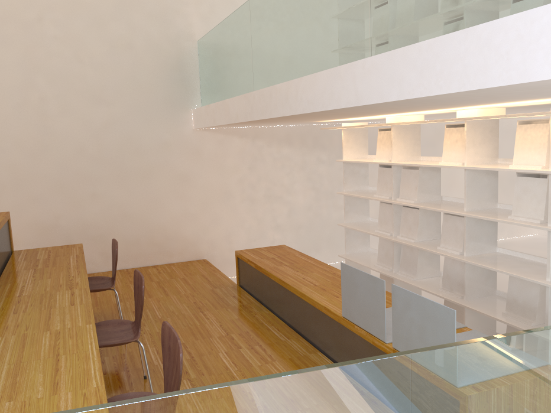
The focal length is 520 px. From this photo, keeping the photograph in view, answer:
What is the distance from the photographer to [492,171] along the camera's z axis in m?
3.81

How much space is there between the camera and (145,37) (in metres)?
5.77

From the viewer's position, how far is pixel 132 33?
5.71 m

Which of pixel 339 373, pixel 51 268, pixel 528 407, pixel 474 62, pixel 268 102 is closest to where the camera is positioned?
pixel 339 373

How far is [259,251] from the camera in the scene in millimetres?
5018

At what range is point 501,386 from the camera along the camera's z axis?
65.2 inches

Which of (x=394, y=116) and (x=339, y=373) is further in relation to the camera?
(x=394, y=116)

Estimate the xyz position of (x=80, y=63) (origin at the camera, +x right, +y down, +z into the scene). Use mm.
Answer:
(-2077, -1521, 5549)

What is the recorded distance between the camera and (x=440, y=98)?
2.36m

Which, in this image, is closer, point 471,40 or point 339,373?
point 339,373

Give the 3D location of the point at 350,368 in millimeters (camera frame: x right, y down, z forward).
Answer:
(214, 461, 1489)

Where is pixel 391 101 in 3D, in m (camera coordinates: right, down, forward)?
(0.52, -0.48, 2.38)

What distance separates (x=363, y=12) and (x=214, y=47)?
9.47ft

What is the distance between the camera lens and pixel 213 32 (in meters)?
5.35

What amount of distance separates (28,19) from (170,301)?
3.24 metres

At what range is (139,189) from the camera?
5.92 meters

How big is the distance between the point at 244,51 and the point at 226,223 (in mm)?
2422

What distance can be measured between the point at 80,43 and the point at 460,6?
4.54 m

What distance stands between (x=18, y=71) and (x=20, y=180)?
112 cm

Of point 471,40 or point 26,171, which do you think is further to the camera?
point 26,171

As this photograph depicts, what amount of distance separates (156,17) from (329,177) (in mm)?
2828

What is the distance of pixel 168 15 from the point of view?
5832 millimetres

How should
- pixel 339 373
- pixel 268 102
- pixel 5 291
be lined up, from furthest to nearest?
pixel 268 102 → pixel 5 291 → pixel 339 373
